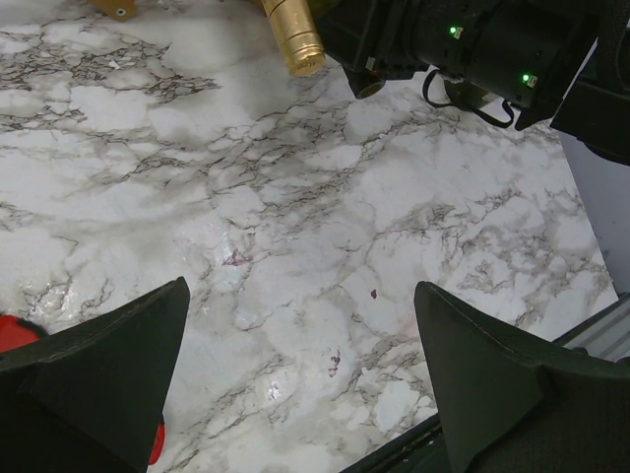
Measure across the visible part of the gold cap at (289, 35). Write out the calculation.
Physical size ~ 2.7 cm
Opposite edges: (275, 41), (314, 25)
Apparent size = sqrt((314 - 275)**2 + (41 - 25)**2) = 42 px
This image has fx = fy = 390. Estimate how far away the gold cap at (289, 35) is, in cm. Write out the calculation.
Distance from the camera = focal length * physical size / apparent size = 390 * 2.7 / 42 = 25.1 cm
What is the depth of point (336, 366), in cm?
36.5
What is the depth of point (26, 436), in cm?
6.7
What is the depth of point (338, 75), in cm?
44.5
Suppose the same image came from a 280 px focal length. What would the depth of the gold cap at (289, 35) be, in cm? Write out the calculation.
Distance from the camera = focal length * physical size / apparent size = 280 * 2.7 / 42 = 18.0 cm
